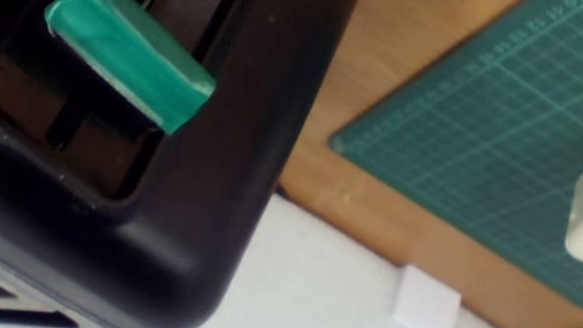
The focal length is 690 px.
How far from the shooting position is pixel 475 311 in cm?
86.4

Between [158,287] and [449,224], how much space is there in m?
0.484

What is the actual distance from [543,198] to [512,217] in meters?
0.048

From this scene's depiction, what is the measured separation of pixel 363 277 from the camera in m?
0.821

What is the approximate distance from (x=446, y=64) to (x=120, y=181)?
333 mm

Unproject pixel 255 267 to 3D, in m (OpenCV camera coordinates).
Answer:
(-0.039, 0.114, 0.762)

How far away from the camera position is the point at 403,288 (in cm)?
82.9

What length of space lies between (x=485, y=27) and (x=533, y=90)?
66 mm

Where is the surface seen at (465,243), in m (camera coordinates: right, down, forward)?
(0.183, 0.084, 0.747)

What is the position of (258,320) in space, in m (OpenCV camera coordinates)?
(-0.035, 0.169, 0.744)

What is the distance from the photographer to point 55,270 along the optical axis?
0.278 meters

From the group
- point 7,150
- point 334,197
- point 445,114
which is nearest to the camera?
point 7,150

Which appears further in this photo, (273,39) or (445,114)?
(445,114)

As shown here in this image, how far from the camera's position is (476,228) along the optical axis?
0.711m

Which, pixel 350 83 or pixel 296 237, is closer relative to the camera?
pixel 350 83

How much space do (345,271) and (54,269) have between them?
565mm

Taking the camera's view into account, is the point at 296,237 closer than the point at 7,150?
No

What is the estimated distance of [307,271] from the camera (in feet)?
2.594

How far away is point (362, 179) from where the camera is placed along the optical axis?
2.364 ft

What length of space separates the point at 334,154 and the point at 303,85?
331 millimetres

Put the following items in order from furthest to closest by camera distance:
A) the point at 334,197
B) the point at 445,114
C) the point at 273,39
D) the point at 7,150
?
the point at 334,197 > the point at 445,114 > the point at 273,39 > the point at 7,150

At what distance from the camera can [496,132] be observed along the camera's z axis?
58.6cm

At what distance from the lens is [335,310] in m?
0.790
